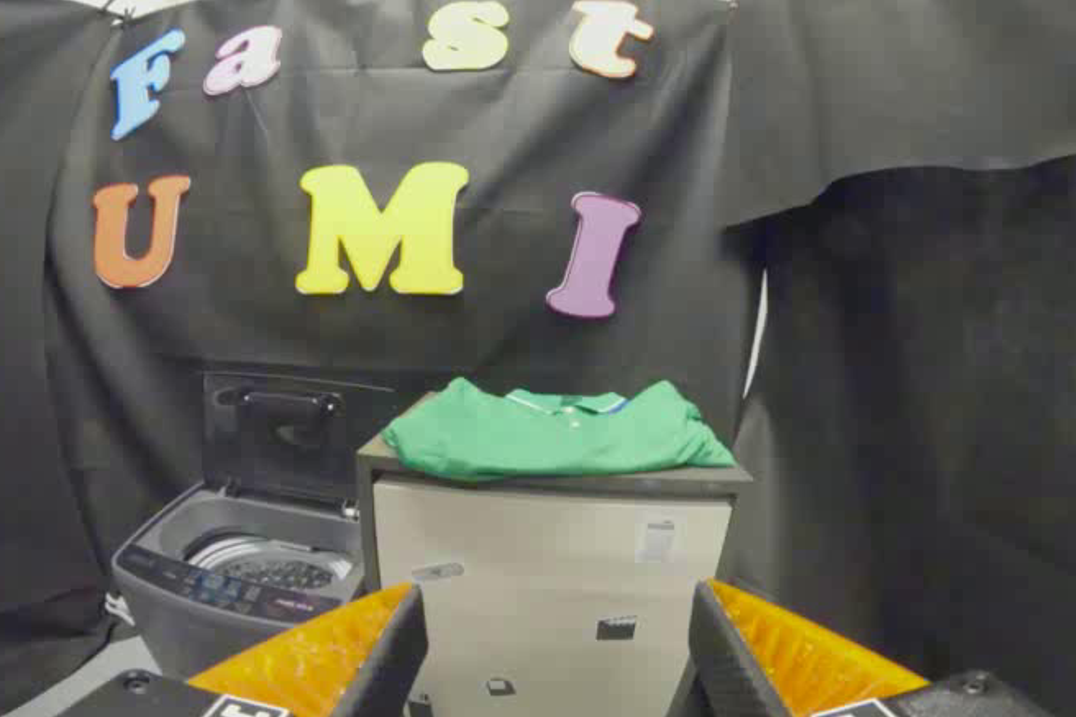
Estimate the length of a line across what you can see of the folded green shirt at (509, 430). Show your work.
Physical size ≈ 33.1 cm
Endpoints: (382, 430), (712, 430)
Size in pixels = 712 - 382 = 330 px
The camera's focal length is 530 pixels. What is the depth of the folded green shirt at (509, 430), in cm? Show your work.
Depth = focal length · physical size / size in pixels = 530 · 33.1 / 330 = 53.2 cm
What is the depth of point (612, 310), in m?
1.077
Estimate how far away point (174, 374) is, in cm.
97.6
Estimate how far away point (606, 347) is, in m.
1.084
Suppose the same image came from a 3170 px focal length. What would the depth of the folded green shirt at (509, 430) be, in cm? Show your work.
Depth = focal length · physical size / size in pixels = 3170 · 33.1 / 330 = 318.0 cm
